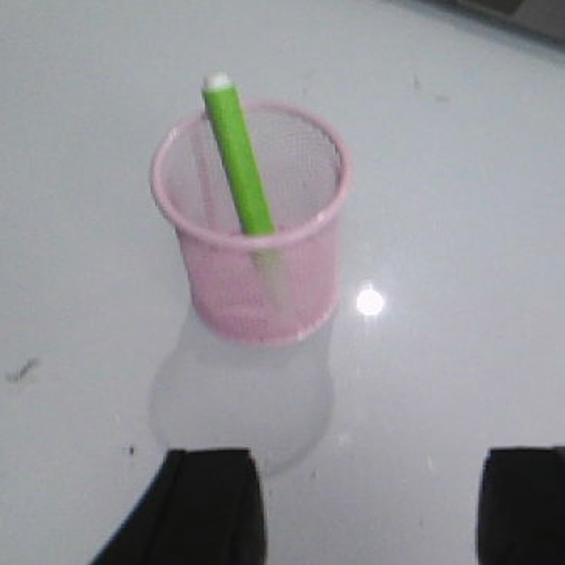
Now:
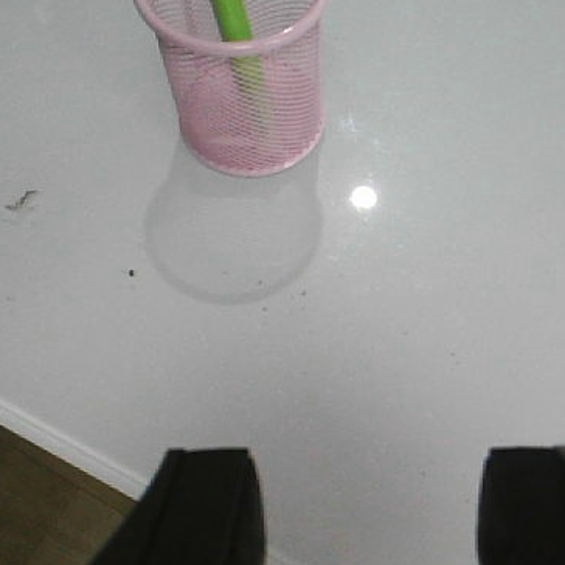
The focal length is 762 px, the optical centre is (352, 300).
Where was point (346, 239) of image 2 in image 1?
[358, 419]
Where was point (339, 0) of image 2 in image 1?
[357, 166]
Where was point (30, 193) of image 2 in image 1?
[31, 365]
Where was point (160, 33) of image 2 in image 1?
[178, 226]
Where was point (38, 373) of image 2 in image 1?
[24, 564]
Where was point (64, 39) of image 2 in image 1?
[81, 199]
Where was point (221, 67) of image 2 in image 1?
[238, 256]
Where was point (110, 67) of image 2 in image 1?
[126, 228]
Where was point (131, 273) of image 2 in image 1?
[131, 450]
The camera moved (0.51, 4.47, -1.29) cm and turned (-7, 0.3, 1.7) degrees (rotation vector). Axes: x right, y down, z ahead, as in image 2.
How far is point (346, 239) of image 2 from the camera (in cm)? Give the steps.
Same point in image 1: (358, 419)
Lens distortion: small
Corrected for the turn = (358, 419) rotated by (7, -0.3, -1.7) degrees = (356, 325)
Disparity in y = 325 − 239 = 86 px
Pixels from centre = 325 − 300 = 25 px
Depth = (focal length × move down − pixels from centre × move ahead) / disparity = (762 × 4.47 − 25 × (-1.29)) / 86 = (3406.14 − (-32.25)) / 86 = 3438.39 / 86 = 40.0 cm
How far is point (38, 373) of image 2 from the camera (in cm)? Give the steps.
Same point in image 1: (24, 564)
Lens distortion: small
Corrected for the turn = (24, 564) rotated by (7, -0.3, -1.7) degrees = (37, 473)
Disparity in y = 473 − 373 = 100 px
Pixels from centre = 473 − 300 = 173 px
Depth = (focal length × move down − pixels from centre × move ahead) / disparity = (762 × 4.47 − 173 × (-1.29)) / 100 = (3406.14 − (-223.17)) / 100 = 3629.31 / 100 = 36.3 cm
